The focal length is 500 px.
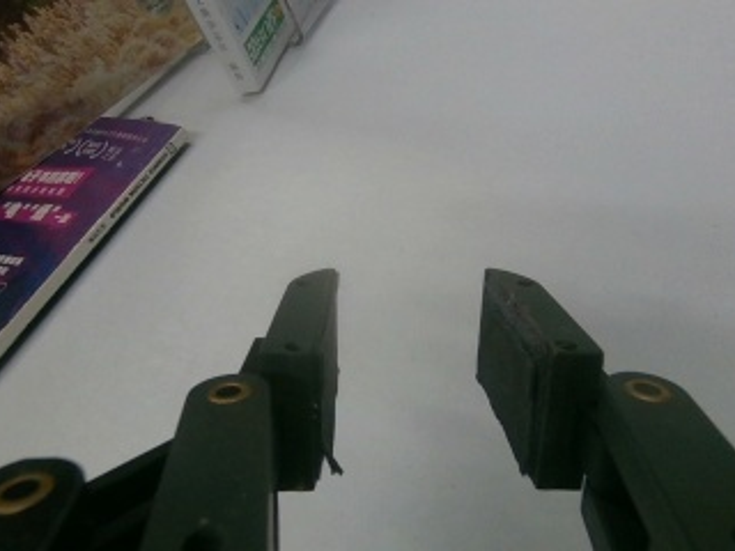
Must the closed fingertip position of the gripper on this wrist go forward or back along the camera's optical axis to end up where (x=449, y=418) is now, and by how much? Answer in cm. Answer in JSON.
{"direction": "forward", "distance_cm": 3.6}

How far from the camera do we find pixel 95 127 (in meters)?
0.313

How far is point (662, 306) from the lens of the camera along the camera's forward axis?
0.477 ft

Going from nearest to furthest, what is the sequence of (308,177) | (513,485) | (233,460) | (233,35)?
(233,460) → (513,485) → (308,177) → (233,35)

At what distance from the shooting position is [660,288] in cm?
14.9

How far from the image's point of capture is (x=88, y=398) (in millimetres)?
202

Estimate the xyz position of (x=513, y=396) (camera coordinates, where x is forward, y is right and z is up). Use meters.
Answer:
(0.085, 0.025, -0.021)

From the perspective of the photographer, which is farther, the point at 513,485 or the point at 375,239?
the point at 375,239

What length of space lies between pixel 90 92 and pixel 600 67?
0.296m

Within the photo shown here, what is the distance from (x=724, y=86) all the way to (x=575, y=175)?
0.063m

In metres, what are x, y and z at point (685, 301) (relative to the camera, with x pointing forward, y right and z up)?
(0.144, 0.092, -0.008)

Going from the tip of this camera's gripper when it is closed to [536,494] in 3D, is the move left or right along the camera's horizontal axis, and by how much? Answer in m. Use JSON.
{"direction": "right", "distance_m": 0.036}

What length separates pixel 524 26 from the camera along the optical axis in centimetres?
23.9

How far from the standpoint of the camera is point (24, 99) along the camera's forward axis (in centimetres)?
29.9

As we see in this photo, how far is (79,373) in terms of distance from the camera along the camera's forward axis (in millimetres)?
213

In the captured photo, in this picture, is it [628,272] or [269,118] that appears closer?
[628,272]

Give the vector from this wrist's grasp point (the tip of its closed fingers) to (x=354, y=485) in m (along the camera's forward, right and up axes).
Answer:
(0.034, -0.012, -0.055)

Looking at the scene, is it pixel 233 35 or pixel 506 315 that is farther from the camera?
pixel 233 35

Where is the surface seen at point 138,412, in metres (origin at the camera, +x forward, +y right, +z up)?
(0.189, -0.087, -0.052)

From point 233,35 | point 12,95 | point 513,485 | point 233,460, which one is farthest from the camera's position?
point 12,95

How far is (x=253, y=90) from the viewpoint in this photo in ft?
0.936

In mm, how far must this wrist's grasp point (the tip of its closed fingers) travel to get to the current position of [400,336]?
59

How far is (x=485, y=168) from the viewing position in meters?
0.198

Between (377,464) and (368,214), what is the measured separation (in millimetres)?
100

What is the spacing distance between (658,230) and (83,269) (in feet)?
0.840

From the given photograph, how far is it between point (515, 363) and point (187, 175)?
231 millimetres

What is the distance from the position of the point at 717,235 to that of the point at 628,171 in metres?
0.037
